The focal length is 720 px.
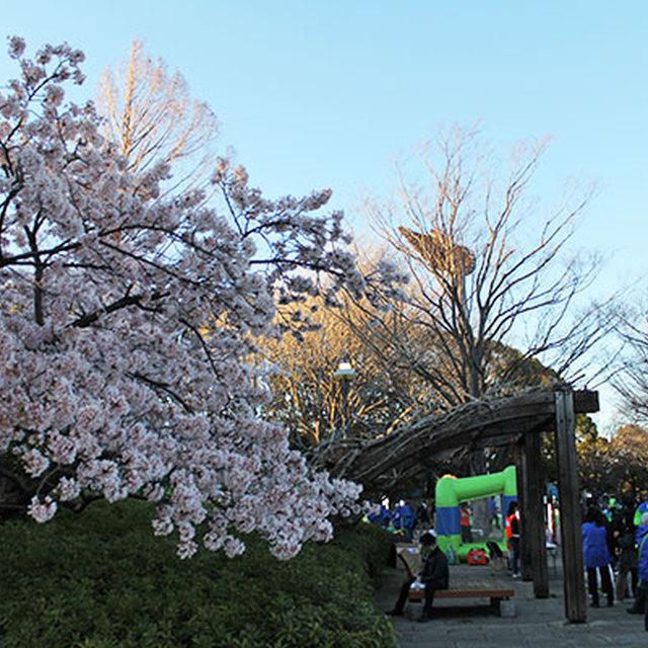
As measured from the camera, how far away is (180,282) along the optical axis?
5.34 m

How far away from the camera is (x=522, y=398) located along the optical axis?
33.0ft

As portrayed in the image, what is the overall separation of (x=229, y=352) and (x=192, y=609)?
2329mm

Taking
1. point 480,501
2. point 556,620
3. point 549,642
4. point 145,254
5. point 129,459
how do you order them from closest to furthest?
point 129,459
point 145,254
point 549,642
point 556,620
point 480,501

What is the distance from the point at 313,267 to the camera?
20.1 feet

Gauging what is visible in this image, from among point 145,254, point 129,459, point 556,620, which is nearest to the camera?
point 129,459

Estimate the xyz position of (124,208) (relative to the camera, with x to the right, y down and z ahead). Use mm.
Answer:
(-1511, -876, 5406)

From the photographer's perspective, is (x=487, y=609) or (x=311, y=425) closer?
(x=487, y=609)

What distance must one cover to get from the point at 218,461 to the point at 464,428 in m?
6.24

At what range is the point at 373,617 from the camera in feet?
17.2

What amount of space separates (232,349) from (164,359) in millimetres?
960

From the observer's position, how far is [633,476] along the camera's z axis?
4347 centimetres

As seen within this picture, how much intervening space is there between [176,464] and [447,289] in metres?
13.4

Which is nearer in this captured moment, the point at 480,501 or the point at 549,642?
the point at 549,642

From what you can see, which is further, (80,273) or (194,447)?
(80,273)

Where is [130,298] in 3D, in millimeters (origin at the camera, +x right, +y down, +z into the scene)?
(-1489, -198, 5492)

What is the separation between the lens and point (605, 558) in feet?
34.4

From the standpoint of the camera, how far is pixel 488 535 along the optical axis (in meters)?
21.0

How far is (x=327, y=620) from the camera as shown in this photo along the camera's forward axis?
494 cm

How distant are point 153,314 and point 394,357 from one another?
47.8 ft

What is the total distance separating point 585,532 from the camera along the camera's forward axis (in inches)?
418

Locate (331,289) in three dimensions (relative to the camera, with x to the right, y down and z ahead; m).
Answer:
(0.07, -0.34, 6.87)

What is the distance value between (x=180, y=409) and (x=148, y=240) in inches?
64.9
